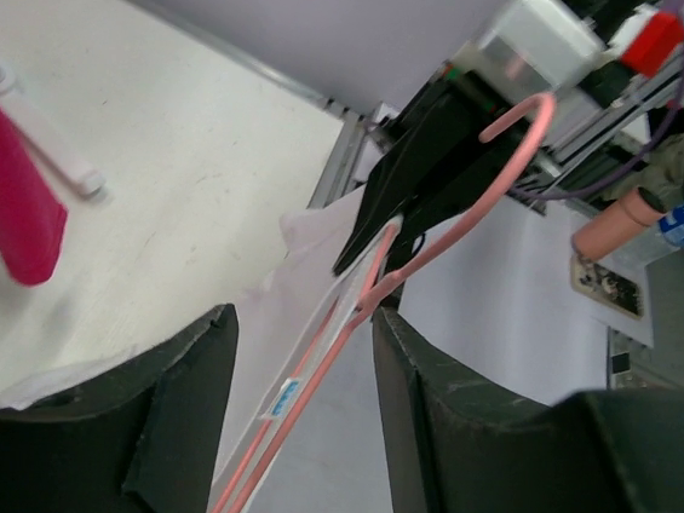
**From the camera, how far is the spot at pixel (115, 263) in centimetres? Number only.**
51.9

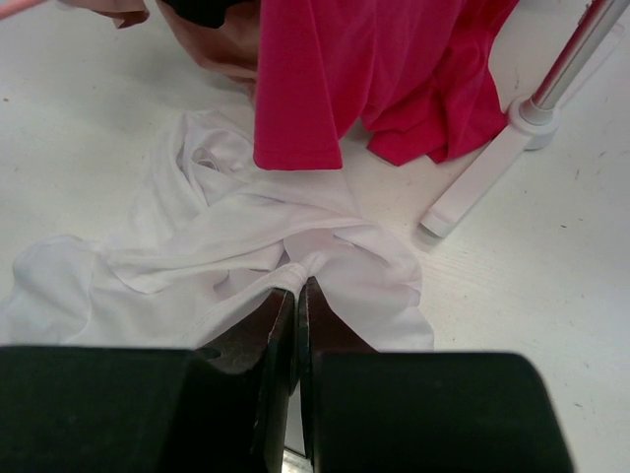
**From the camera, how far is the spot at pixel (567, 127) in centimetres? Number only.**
44.2

